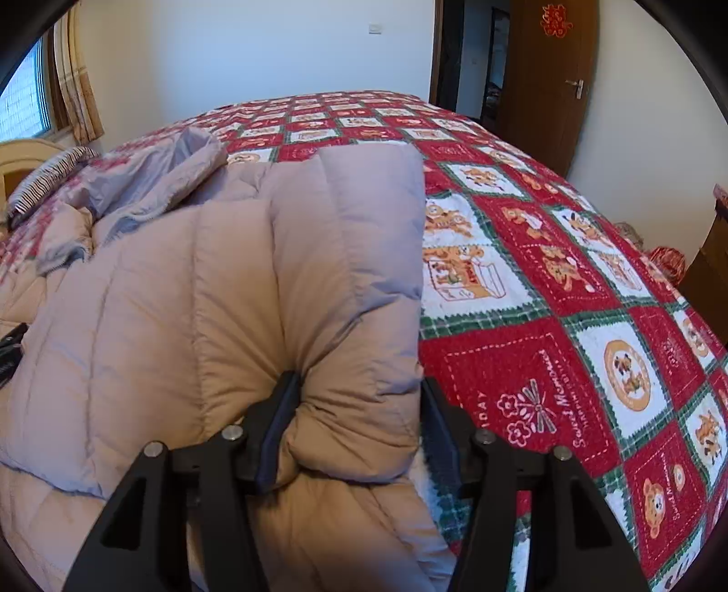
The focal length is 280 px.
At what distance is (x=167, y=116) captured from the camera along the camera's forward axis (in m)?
1.280

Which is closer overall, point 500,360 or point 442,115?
point 500,360

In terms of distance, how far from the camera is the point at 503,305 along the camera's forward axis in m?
0.147

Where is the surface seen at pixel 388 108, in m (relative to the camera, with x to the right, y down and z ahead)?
(0.079, -0.488, 0.540)

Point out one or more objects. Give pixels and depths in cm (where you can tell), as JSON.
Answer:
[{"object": "sleeve", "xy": [355, 255], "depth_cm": 9.6}, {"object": "brown door", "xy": [547, 90]}, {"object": "red patchwork cover", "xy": [547, 282], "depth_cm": 15.9}]

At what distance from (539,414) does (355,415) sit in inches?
3.58

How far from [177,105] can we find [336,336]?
223.1 cm

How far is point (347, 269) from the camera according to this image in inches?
3.73

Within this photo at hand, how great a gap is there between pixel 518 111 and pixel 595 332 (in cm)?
253.2

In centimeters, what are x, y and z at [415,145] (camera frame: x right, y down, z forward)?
(8.5, -23.5, 34.0)

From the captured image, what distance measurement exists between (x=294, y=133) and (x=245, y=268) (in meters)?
0.403

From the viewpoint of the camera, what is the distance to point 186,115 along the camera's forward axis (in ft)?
4.397

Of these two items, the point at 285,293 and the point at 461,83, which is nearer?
the point at 285,293

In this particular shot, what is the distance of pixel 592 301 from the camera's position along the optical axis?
0.485ft

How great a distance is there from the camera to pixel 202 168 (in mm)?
170

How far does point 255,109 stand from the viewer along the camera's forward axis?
0.694 m

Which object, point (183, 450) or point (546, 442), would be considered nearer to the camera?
point (183, 450)

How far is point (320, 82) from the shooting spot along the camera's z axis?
4.702ft
